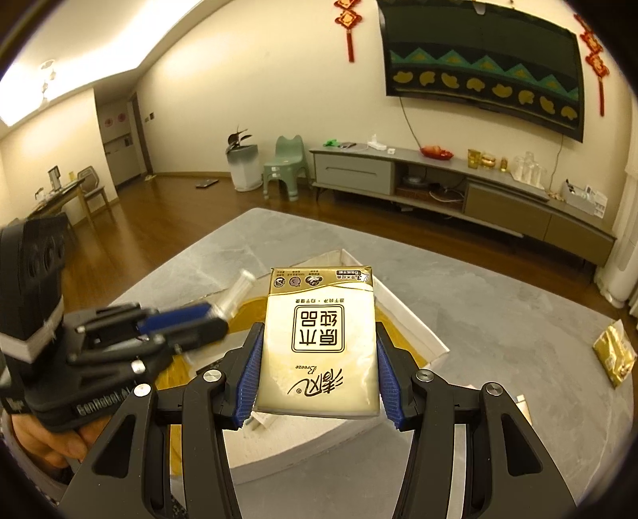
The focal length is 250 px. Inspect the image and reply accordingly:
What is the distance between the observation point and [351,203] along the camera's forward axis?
1896 millimetres

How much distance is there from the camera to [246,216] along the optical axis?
804 millimetres

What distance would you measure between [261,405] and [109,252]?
2.573m

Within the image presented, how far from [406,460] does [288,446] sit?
152 mm

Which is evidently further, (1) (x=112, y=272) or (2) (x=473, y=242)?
(1) (x=112, y=272)

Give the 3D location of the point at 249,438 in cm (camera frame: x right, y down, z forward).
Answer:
(-8.8, 23.1, 25.9)

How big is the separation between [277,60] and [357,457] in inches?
101.08

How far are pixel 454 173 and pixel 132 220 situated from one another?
10.585ft

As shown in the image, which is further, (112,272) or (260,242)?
(112,272)

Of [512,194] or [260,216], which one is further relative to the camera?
[512,194]

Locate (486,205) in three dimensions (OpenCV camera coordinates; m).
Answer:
(0.999, -0.344, 1.155)

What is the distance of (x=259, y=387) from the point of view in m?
0.094

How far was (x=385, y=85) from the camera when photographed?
130.1 cm

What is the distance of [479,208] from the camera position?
3.934 ft

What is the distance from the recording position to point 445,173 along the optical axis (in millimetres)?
1479

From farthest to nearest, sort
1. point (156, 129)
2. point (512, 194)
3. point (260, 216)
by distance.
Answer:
point (156, 129) > point (512, 194) > point (260, 216)

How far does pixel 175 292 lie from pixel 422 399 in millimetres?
580

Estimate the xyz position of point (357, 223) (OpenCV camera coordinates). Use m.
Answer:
(0.285, -0.276, 1.643)

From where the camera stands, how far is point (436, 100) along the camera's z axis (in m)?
1.197

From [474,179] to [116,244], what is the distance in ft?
9.901

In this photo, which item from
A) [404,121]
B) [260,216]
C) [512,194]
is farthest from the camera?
[404,121]

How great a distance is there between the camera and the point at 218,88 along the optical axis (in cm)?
218.8

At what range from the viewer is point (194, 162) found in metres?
3.211
